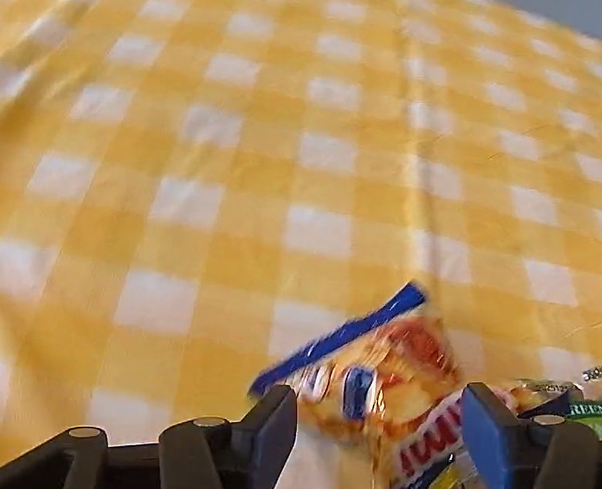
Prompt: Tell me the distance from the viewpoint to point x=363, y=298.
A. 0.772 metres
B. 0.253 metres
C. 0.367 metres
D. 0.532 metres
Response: B

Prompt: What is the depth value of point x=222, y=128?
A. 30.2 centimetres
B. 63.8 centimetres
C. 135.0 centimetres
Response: A

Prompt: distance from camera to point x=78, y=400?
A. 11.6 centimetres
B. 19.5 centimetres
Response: B

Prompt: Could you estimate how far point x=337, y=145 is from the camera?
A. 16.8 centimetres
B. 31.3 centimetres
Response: B

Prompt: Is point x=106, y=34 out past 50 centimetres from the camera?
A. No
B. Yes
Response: A

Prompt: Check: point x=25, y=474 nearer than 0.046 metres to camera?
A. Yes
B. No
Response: B

